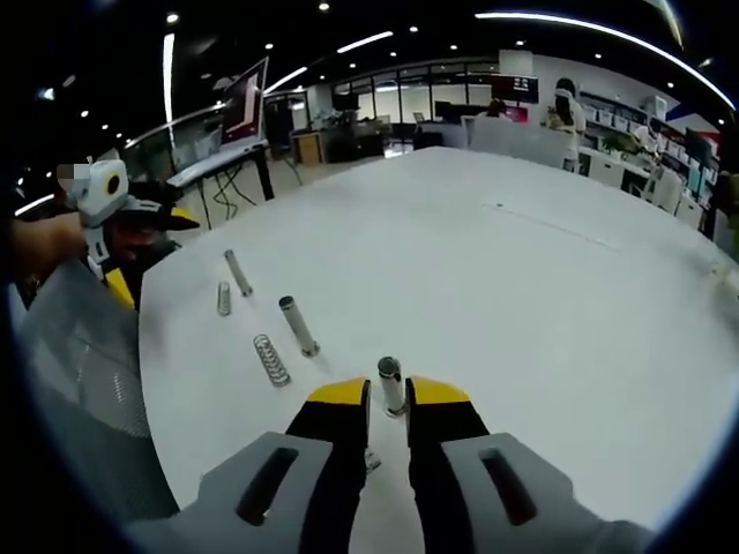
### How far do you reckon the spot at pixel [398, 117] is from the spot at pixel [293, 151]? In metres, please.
Around 2.43 meters

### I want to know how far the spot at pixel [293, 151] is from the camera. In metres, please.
Around 4.37 meters

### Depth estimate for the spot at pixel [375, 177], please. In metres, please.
Around 0.63 meters

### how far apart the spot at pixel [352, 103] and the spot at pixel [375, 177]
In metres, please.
Around 4.71 meters

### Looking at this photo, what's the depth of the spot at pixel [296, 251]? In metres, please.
Around 0.34 meters

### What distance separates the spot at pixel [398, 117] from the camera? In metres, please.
Around 4.66 meters

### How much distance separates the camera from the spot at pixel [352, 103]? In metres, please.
Around 4.04 meters

